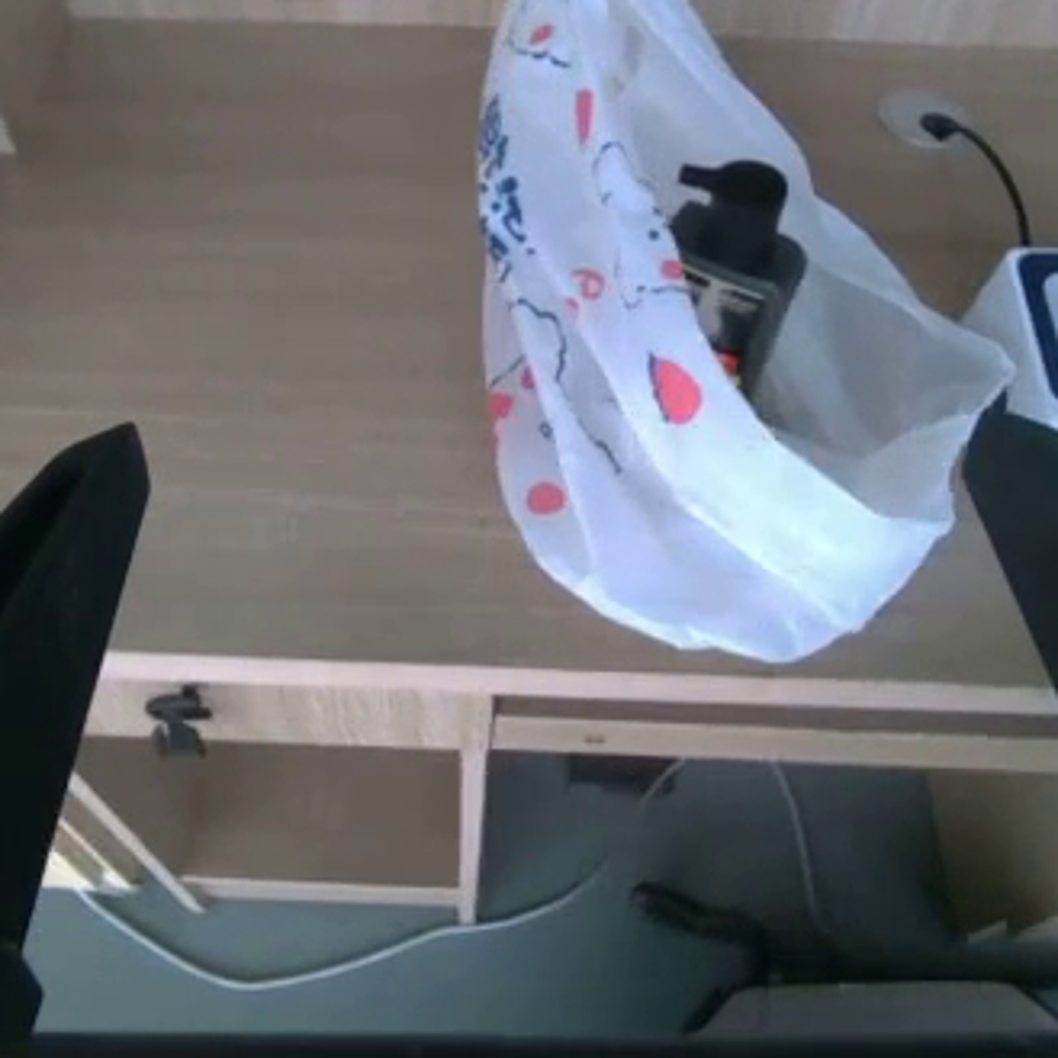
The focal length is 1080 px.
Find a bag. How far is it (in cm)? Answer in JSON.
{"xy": [734, 532], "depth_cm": 42.0}
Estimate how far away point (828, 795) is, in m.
1.120
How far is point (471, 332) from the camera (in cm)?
56.3
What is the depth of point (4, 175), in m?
0.631
